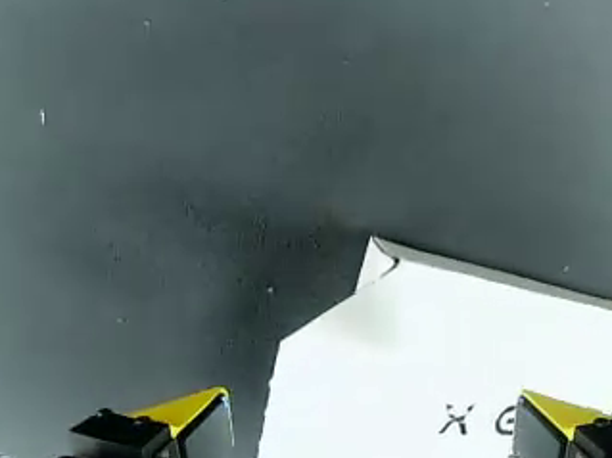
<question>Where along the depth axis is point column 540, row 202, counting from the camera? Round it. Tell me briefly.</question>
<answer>The camera sees point column 540, row 202 at a depth of 19 centimeters.</answer>
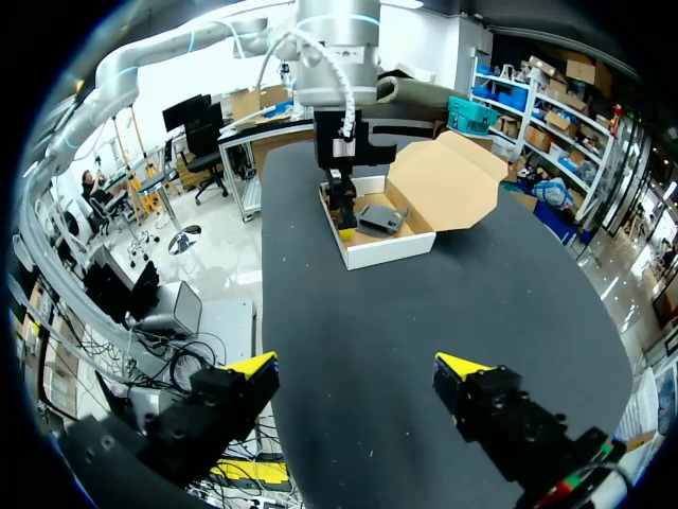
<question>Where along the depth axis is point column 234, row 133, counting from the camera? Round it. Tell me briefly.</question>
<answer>The camera sees point column 234, row 133 at a depth of 109 centimeters.</answer>
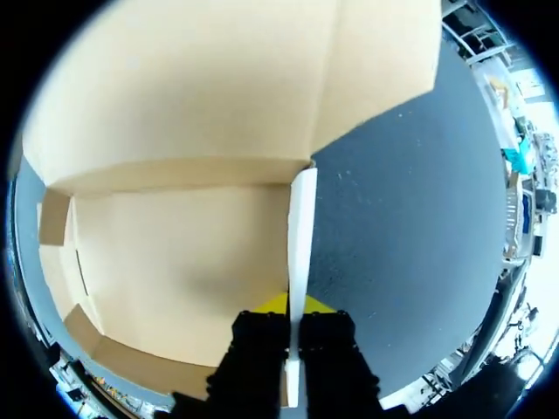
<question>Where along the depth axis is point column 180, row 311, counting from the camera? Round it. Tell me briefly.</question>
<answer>The camera sees point column 180, row 311 at a depth of 11 centimeters.</answer>
